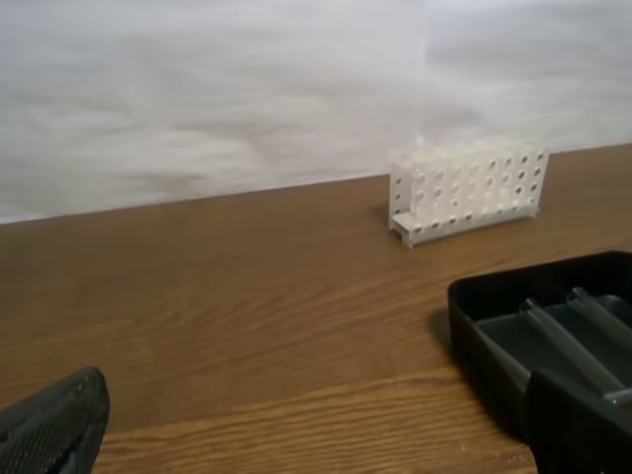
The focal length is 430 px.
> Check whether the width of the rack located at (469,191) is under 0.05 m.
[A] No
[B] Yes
[A] No
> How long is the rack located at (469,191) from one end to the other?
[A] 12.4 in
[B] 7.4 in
[B] 7.4 in
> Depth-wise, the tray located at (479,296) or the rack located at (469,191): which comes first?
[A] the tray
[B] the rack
[A] the tray
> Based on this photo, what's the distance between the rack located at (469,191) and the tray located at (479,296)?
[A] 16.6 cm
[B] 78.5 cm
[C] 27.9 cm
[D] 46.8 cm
[A] 16.6 cm
